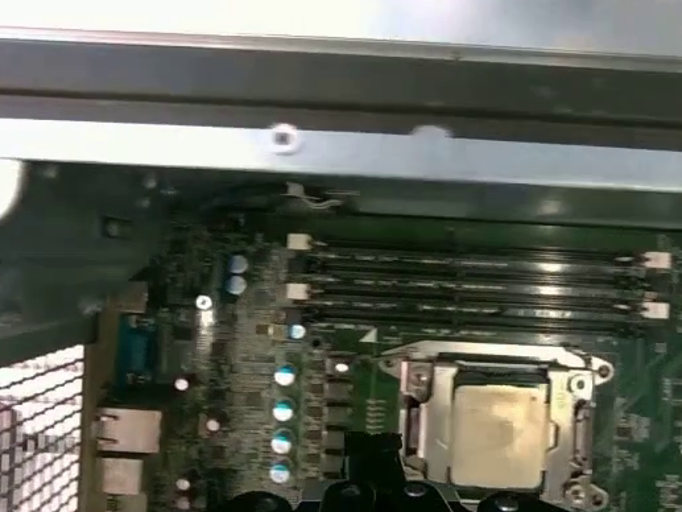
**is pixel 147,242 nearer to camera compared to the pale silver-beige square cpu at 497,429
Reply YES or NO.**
YES.

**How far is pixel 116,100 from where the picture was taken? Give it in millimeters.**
81

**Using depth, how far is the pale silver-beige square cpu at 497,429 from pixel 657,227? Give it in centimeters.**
11.1

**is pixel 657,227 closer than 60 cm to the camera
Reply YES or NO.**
YES.

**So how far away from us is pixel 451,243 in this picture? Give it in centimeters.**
22.9

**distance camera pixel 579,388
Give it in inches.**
8.8

